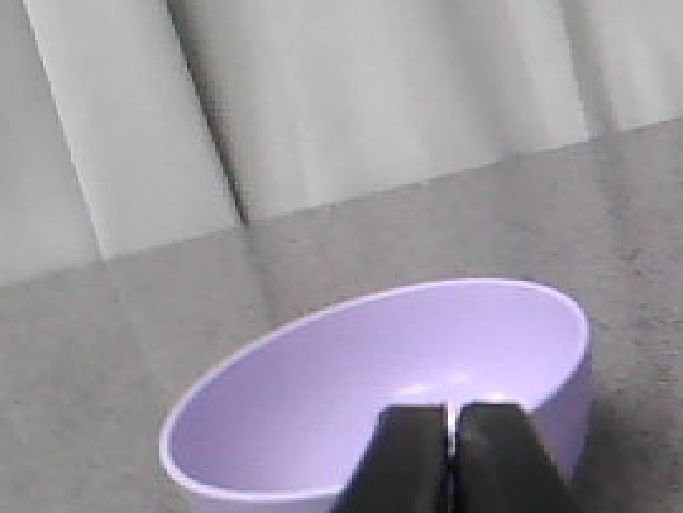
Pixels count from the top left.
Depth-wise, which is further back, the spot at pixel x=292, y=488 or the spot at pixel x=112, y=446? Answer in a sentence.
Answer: From the camera's viewpoint, the farther of the spot at pixel x=292, y=488 and the spot at pixel x=112, y=446 is the spot at pixel x=112, y=446.
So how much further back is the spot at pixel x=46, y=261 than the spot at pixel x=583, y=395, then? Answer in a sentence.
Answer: The distance from the camera to the spot at pixel x=46, y=261 minus the distance to the spot at pixel x=583, y=395 comes out to 48.9 centimeters.
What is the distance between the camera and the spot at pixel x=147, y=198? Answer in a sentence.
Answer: The distance from the camera to the spot at pixel x=147, y=198 is 81.6 centimeters.
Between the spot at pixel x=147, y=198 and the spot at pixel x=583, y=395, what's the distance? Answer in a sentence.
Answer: In the real scene, the spot at pixel x=147, y=198 and the spot at pixel x=583, y=395 are separated by 50.6 centimeters, point to point.
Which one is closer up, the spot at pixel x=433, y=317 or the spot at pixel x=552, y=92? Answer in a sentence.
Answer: Depth-wise, of the spot at pixel x=433, y=317 and the spot at pixel x=552, y=92, the nearer is the spot at pixel x=433, y=317.
